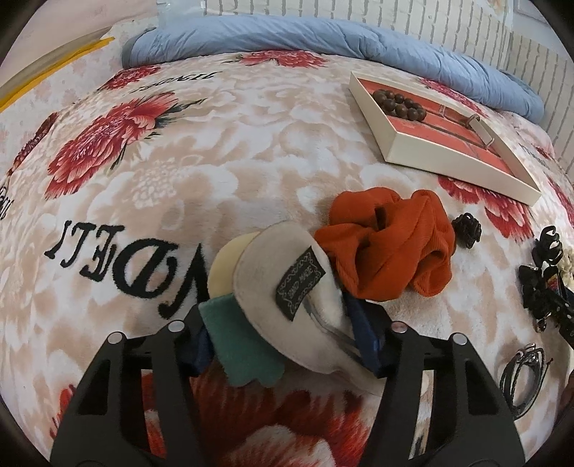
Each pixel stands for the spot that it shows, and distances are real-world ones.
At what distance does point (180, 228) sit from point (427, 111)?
451 millimetres

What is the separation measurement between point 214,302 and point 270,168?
13.1 cm

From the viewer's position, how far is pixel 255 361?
0.08 metres

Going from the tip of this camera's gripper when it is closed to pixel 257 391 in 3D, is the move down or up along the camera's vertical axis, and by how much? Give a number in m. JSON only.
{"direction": "down", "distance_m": 0.044}

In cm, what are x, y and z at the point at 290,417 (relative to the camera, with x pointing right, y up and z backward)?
(0.2, -9.0, -7.7)

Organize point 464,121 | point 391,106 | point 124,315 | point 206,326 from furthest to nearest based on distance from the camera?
point 464,121 > point 391,106 > point 124,315 > point 206,326

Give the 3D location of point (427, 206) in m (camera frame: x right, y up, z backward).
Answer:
(0.072, 0.012, -0.098)

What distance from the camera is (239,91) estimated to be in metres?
0.30

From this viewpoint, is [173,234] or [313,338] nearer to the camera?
[313,338]

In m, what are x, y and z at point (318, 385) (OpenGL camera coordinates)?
(0.015, -0.077, -0.089)

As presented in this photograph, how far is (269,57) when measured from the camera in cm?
48.2

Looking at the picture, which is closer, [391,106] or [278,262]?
[278,262]

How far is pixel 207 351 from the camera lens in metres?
0.07

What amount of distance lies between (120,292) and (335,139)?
0.23 m

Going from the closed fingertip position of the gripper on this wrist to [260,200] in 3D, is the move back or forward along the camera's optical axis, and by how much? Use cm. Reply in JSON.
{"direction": "forward", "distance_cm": 2.9}

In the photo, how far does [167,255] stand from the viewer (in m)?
0.13

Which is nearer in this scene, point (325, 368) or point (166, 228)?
point (325, 368)

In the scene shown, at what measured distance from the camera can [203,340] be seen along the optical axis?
0.244 ft

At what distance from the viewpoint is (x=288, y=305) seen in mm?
83

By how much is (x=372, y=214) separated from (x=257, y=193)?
8.7 cm

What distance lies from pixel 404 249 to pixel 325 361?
0.197 feet

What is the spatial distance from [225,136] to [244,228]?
0.12 m

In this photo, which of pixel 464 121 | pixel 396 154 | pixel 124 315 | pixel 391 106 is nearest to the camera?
pixel 124 315

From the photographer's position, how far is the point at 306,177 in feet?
0.58

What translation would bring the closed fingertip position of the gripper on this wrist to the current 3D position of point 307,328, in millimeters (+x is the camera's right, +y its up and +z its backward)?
(9, -7, 45)

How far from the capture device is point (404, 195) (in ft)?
0.57

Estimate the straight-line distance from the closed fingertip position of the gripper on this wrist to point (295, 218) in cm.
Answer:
4.7
